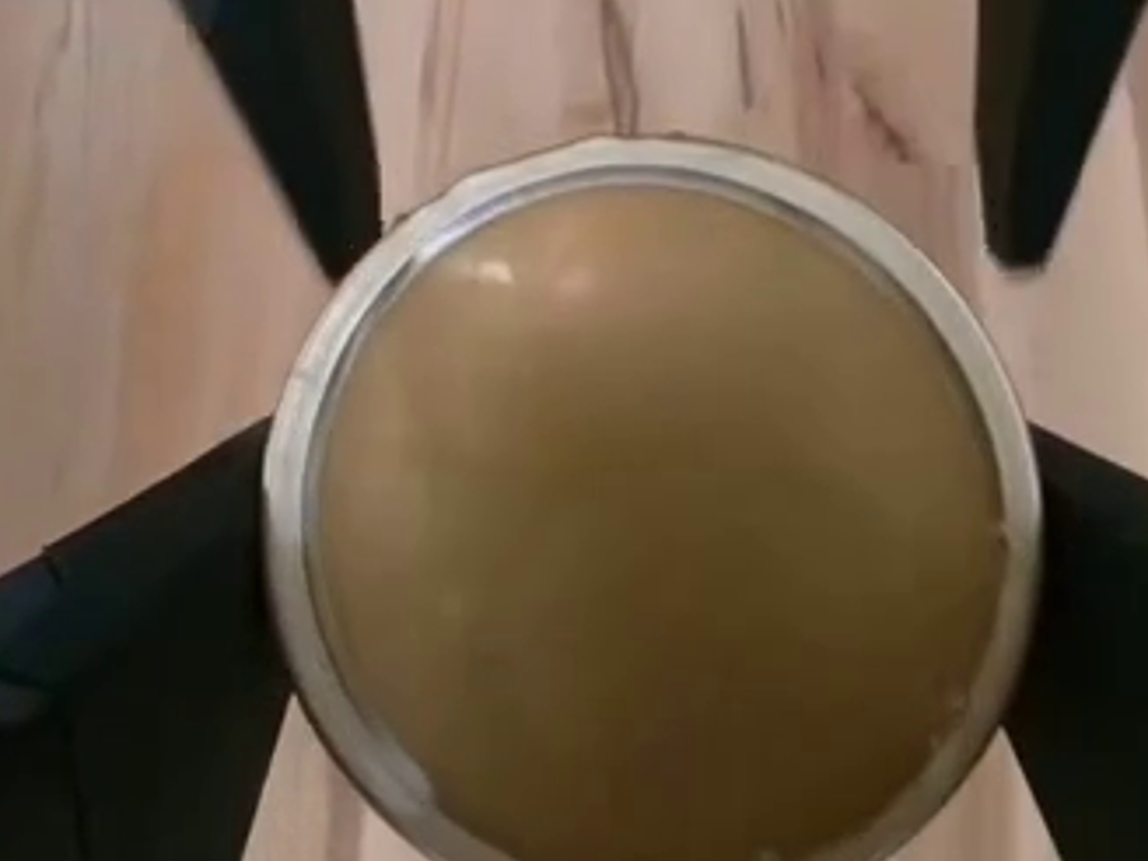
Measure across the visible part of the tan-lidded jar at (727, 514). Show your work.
Actual size ~ 5.8 cm
Endpoints: (271, 514), (1037, 514)
Apparent size = 1037 - 271 = 766 px
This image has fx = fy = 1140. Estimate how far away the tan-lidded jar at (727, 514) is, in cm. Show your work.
Distance = focal length * actual size / apparent size = 1140 * 5.8 / 766 = 8.6 cm
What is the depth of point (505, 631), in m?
0.086
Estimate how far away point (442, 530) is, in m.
0.089
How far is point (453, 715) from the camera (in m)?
0.083
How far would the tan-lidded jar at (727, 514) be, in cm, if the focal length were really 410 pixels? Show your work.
Distance = focal length * actual size / apparent size = 410 * 5.8 / 766 = 3.1 cm
